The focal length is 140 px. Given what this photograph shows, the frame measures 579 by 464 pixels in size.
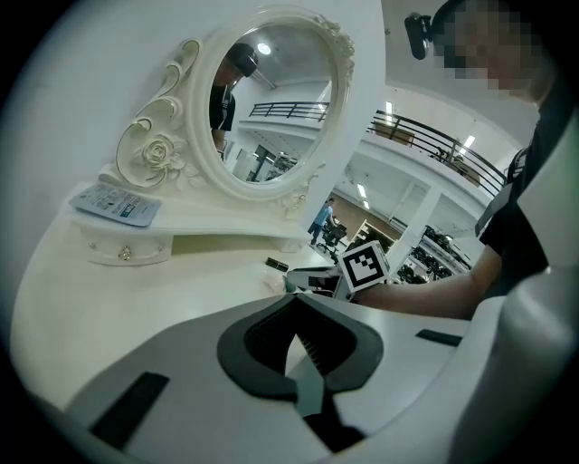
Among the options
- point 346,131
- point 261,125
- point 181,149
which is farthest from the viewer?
point 261,125

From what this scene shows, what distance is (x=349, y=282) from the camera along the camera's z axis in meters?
0.20

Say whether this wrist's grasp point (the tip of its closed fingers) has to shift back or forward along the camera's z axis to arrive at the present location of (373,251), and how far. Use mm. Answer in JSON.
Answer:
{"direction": "forward", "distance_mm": 88}

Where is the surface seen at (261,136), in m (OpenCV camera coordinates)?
(-0.975, -3.135, 4.019)

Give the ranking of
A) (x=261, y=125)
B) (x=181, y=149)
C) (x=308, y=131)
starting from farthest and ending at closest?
(x=261, y=125) → (x=308, y=131) → (x=181, y=149)

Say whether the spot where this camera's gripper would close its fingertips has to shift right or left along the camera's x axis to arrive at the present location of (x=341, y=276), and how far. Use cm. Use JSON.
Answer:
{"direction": "right", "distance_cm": 7.8}

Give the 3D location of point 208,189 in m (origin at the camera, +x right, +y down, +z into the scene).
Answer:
(-0.216, -0.105, 0.320)

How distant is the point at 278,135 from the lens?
376.6 centimetres

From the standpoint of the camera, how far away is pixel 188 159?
0.806 ft

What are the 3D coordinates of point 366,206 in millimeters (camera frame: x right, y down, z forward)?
(2459, -770, 4081)

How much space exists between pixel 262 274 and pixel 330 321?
1.069 ft

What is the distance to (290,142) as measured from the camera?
368.5 cm

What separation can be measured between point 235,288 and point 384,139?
127.79 inches

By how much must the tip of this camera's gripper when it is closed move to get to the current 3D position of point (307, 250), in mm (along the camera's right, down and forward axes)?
(78, 58, 614)

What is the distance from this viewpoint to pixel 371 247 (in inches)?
7.86

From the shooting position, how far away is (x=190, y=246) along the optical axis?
0.987 ft

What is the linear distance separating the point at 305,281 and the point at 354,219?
176.29 inches

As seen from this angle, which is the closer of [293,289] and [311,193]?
[293,289]

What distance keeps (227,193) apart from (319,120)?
415.9 centimetres

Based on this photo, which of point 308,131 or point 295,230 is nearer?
point 295,230

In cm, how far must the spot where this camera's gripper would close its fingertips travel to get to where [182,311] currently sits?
20.6

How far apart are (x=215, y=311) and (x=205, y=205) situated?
0.876 feet

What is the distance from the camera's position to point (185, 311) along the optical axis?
0.556ft

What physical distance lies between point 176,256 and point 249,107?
19.332 ft

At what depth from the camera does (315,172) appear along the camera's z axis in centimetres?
57.9

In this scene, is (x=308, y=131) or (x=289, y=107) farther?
(x=289, y=107)

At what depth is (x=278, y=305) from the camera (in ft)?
0.28
